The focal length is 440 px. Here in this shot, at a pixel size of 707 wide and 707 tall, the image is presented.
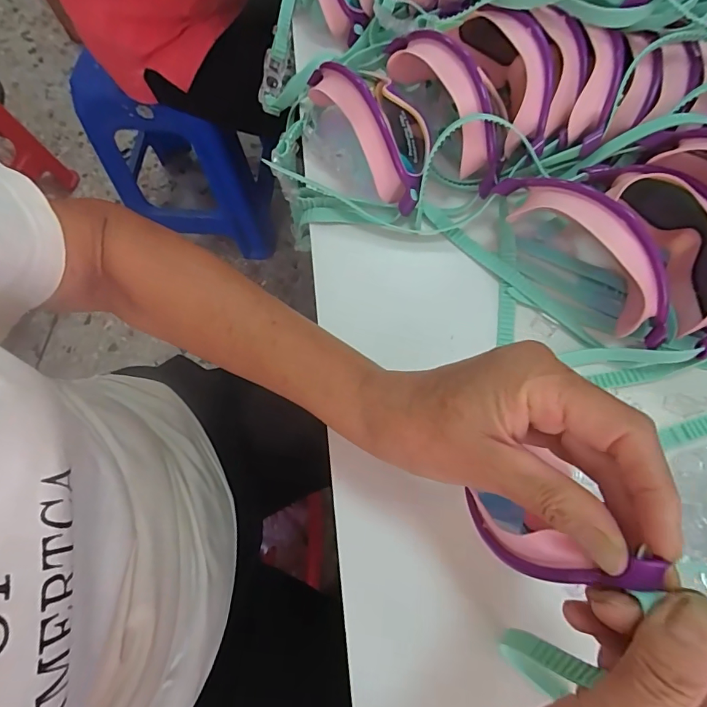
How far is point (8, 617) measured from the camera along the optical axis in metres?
0.183

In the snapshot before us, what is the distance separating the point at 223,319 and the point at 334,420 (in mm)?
101

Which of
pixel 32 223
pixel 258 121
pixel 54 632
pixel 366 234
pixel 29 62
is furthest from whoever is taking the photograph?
pixel 29 62

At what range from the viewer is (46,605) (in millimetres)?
195

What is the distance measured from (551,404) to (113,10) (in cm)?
82.6

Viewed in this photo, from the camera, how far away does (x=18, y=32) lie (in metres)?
1.414

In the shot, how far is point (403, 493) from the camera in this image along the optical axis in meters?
0.289

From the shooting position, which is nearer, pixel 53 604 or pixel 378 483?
pixel 53 604

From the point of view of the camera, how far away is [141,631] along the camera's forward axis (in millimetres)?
290

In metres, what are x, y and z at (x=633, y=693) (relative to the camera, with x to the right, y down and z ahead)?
(0.093, 0.113, 0.147)

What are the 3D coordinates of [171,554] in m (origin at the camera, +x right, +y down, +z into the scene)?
(-0.135, 0.149, 0.329)

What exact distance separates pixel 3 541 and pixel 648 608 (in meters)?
0.259

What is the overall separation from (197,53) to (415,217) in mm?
575

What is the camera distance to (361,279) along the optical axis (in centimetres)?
36.5

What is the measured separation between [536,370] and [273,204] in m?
1.008

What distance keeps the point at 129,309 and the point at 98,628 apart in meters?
0.195

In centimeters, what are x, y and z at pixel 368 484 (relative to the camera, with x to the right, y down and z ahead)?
(1.0, 8.7, 29.2)

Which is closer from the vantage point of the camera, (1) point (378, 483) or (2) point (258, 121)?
(1) point (378, 483)

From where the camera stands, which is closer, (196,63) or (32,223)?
(32,223)

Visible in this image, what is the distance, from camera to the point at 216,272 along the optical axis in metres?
0.300

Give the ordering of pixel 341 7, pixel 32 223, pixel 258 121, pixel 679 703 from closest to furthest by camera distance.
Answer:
1. pixel 679 703
2. pixel 32 223
3. pixel 341 7
4. pixel 258 121

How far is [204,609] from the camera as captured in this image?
363 mm

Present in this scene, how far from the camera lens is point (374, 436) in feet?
0.745
